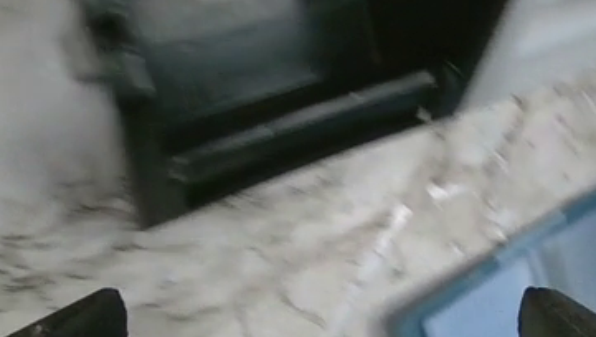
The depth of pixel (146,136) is 7.3 in.
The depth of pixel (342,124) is 9.2 in.
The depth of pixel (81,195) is 9.6 in.
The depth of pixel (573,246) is 12.3 in.
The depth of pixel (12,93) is 9.2 in.
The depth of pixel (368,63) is 10.9 in.
